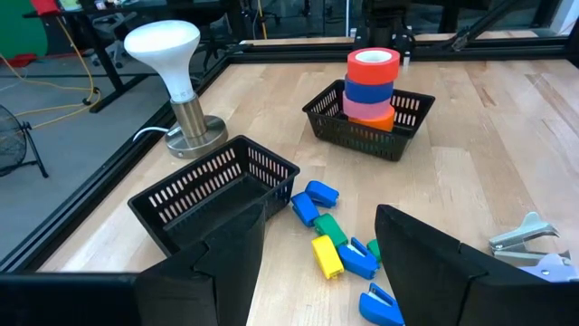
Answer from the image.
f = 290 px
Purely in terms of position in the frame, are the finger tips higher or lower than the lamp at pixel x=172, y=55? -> lower
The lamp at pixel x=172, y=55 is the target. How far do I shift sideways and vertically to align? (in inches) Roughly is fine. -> left by 6; up by 2
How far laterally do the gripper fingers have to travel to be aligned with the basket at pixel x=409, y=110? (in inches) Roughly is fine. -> right by 6
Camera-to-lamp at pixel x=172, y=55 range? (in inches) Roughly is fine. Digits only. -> 15
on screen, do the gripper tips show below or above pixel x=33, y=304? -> above
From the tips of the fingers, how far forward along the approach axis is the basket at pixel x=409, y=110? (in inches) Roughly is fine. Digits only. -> 13
